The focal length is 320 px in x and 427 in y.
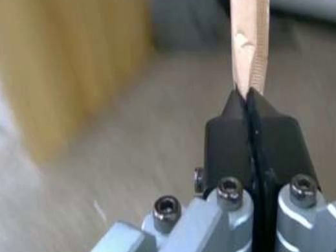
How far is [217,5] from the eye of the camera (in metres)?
0.91

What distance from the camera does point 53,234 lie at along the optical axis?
58.4cm

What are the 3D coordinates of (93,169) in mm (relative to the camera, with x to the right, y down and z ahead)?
(-145, 65, 658)

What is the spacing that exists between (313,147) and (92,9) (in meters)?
0.56

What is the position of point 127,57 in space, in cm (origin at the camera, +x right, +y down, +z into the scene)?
(-11.2, -14.8, 92.0)

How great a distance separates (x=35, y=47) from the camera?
0.67 meters

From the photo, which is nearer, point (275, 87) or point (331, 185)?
point (331, 185)

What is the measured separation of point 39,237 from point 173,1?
0.54m

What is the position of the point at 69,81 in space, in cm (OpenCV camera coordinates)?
(-22.3, -7.8, 76.4)

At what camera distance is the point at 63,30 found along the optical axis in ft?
2.37

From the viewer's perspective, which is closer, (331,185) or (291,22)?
(331,185)

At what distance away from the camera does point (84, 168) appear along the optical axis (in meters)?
0.66

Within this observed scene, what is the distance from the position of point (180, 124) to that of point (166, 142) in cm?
4.9

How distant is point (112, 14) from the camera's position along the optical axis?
0.84 m

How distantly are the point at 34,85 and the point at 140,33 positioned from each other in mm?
354

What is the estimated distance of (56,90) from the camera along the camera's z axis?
739 millimetres

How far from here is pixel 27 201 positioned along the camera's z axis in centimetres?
63.8

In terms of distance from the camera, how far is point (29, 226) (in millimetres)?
603

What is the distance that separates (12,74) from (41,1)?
0.12m

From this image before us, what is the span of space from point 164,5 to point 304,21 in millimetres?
425

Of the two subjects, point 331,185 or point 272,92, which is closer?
point 331,185
